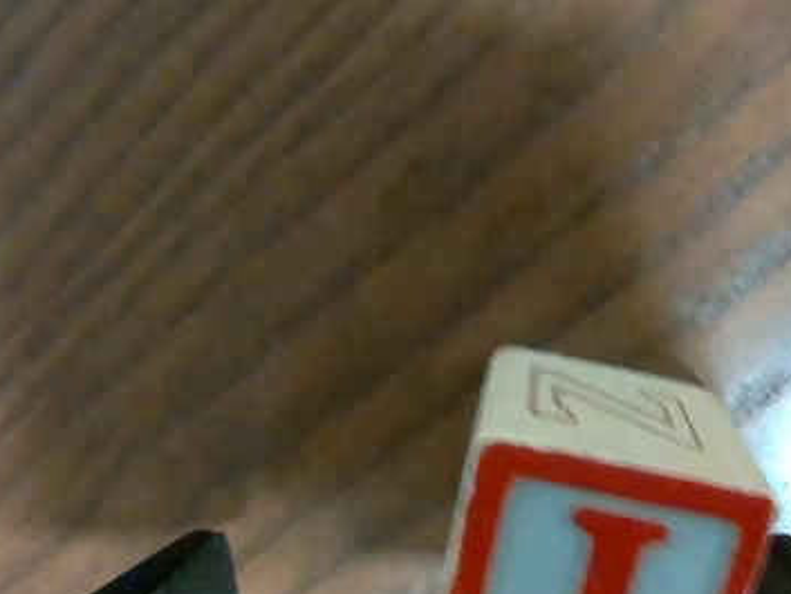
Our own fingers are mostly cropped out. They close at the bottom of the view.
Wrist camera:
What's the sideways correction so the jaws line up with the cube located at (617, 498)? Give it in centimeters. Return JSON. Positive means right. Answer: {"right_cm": 1.3}
